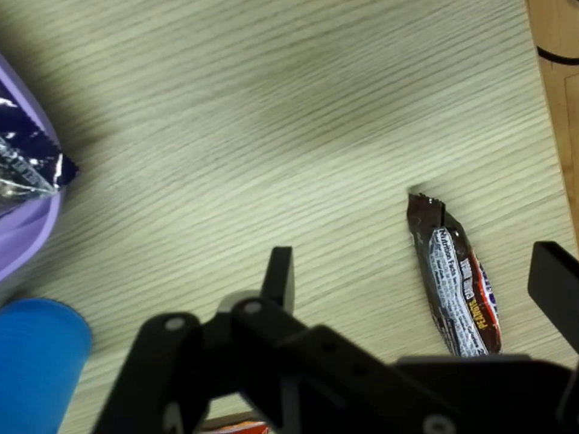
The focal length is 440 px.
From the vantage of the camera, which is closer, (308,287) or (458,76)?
(458,76)

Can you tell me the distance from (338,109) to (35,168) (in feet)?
0.49

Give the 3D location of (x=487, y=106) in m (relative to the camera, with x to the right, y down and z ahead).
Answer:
(0.108, -0.061, 0.233)

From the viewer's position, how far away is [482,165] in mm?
246

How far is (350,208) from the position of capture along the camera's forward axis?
0.26m

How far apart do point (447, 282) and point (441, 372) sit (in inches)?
6.47

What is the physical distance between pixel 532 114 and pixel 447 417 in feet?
0.71

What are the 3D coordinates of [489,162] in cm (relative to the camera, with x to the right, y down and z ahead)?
(11.5, -3.1, 24.5)

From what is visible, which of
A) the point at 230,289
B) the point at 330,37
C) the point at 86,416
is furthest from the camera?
the point at 86,416

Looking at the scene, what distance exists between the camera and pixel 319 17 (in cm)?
21.8

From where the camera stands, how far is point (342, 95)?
0.758 feet

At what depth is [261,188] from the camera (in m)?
0.25

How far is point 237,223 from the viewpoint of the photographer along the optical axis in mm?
260

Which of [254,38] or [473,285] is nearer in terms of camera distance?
[254,38]

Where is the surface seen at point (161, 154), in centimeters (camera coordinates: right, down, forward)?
(-6.8, -3.4, 24.4)

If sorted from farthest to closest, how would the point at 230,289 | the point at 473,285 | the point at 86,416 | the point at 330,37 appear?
the point at 86,416
the point at 230,289
the point at 473,285
the point at 330,37

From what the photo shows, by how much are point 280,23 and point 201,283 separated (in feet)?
0.51

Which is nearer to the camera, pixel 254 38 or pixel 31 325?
pixel 254 38

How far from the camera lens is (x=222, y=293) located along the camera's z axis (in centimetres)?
27.7

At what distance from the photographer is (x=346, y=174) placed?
0.813ft

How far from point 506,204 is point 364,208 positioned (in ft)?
0.28

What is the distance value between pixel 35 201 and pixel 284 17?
0.535 feet

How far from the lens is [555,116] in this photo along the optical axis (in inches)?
37.91
